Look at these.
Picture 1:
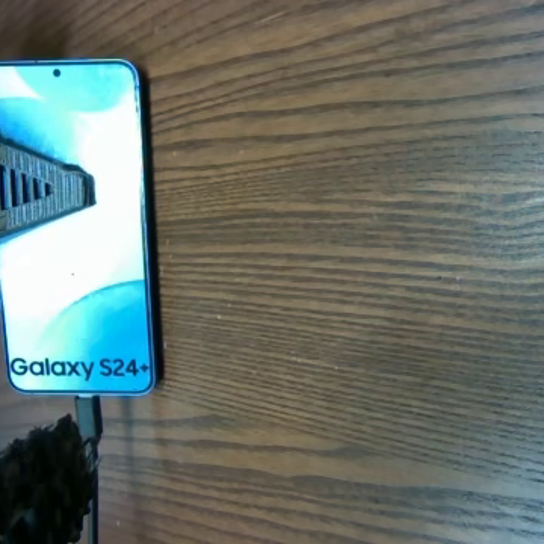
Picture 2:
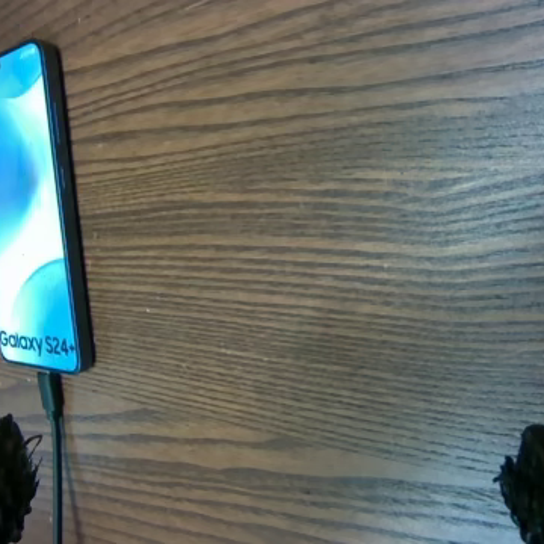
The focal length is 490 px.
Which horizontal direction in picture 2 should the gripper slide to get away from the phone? Right.
